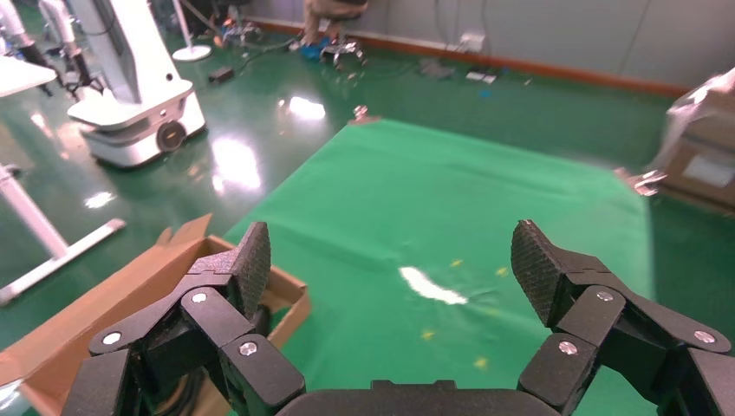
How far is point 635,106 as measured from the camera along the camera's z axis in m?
2.368

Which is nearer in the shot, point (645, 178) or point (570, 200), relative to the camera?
point (570, 200)

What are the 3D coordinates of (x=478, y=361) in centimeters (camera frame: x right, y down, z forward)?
(12.4, 17.0, 42.7)

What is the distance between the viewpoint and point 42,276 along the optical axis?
1.383m

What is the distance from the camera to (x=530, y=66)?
9.069ft

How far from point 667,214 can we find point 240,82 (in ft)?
8.627

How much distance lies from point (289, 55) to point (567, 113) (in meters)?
2.137

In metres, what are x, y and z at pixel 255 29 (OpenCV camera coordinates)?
(-1.060, -1.712, 3.511)

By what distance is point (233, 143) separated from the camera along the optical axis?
6.868ft

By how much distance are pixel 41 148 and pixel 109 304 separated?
2205 millimetres

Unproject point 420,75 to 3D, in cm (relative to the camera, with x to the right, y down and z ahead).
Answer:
(38.5, -100.8, 277.2)

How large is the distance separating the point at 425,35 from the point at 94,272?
2751 millimetres

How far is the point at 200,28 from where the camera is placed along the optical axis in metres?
3.451

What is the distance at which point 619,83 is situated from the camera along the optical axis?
255.0 centimetres

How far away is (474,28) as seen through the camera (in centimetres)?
279.8

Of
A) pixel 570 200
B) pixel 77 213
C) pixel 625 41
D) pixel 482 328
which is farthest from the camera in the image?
pixel 625 41

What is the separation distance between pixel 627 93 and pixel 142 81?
2.935 metres

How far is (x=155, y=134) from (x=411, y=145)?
1655mm

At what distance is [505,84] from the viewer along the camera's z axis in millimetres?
2635

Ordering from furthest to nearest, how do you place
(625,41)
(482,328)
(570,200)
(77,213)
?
1. (625,41)
2. (77,213)
3. (570,200)
4. (482,328)

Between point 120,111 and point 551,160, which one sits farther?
point 120,111

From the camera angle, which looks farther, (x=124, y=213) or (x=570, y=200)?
(x=124, y=213)

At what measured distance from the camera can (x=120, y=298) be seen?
0.456 metres
